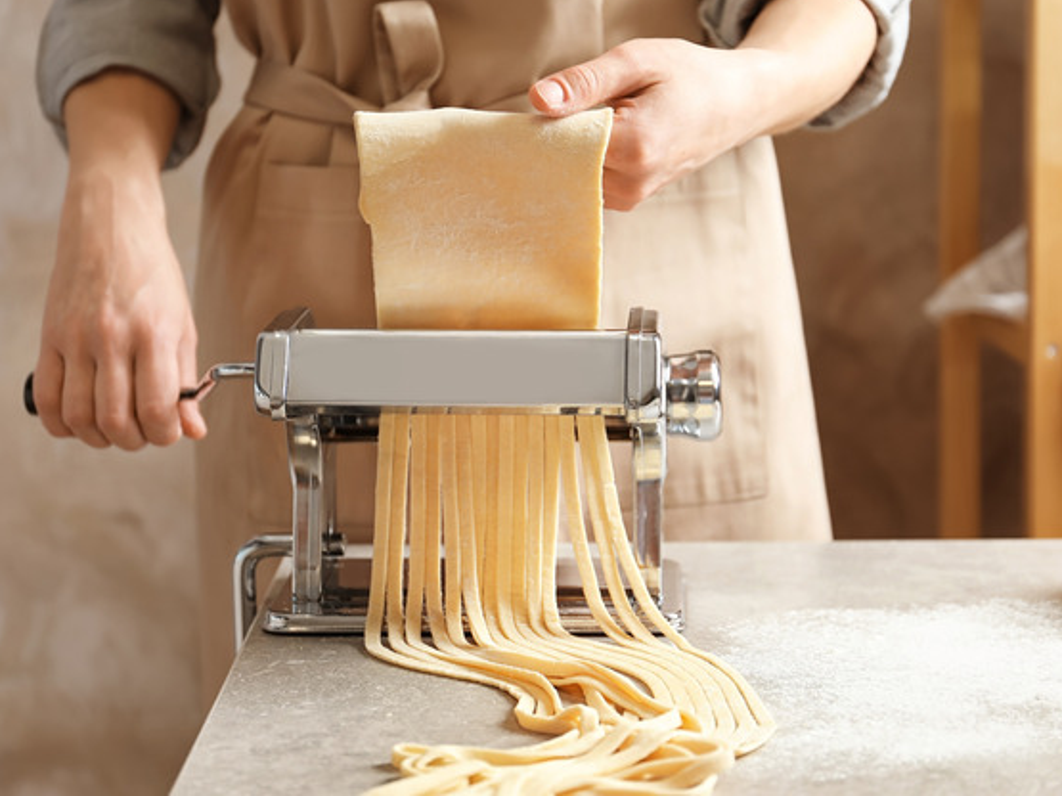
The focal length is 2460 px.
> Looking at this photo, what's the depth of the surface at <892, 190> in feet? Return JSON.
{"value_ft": 8.2}
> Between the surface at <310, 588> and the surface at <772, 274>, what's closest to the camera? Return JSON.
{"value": "surface at <310, 588>"}
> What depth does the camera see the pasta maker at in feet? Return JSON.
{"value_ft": 4.1}
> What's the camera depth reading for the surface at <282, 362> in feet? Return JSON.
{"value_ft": 4.2}
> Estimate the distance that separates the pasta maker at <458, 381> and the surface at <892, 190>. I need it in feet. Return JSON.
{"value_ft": 4.3}
